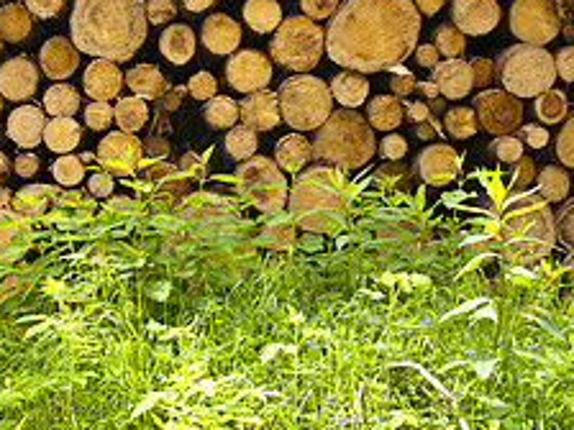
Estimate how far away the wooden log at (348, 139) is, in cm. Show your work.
Opposite edges: (312, 140), (376, 140)
Real size ≈ 25.6 cm
Apparent size = 376 − 312 = 64 px
Focal length ≈ 740 px
Distance = focal length × real size / apparent size = 740 × 25.6 / 64 = 296.0 cm
